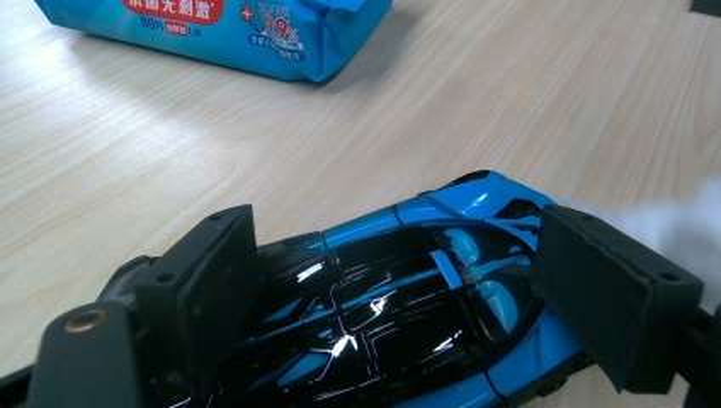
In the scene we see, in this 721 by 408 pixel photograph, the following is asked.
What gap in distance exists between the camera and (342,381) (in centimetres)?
7.9

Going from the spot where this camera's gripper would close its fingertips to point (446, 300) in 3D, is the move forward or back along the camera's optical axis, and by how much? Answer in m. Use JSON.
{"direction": "back", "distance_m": 0.024}

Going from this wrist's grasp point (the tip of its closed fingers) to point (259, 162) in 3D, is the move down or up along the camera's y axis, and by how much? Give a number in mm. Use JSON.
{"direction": "up", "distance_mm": 25}

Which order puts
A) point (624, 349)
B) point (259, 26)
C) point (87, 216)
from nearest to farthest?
point (624, 349) < point (87, 216) < point (259, 26)

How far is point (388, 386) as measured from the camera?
7.9 centimetres

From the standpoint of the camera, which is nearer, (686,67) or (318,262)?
(318,262)

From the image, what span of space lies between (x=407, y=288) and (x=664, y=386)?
0.153 ft

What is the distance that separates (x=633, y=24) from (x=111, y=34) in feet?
1.066

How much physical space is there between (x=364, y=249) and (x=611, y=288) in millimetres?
51

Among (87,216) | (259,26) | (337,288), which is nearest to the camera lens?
(337,288)

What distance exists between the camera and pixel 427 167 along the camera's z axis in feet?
0.529

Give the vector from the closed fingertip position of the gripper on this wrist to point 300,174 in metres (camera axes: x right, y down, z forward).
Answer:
(-0.036, -0.019, 0.046)

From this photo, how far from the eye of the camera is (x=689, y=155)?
16.6 cm

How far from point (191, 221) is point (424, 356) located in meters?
0.104

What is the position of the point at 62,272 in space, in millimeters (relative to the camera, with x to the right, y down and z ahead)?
(-105, 25, 129)

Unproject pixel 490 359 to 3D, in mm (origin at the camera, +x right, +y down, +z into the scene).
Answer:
(30, 36, 84)

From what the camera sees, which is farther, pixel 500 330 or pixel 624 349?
pixel 500 330

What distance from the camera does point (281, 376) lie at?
2.88 inches

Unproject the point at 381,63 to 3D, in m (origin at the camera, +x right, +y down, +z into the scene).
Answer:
(0.013, -0.080, 0.210)

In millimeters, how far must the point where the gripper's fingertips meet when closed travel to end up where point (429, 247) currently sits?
23

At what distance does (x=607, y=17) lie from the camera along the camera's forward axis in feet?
0.806

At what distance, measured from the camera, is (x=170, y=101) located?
0.617 feet

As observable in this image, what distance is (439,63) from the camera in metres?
0.210

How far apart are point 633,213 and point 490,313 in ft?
0.332

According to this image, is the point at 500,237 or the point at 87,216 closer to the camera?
the point at 500,237

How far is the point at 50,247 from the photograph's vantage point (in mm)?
135
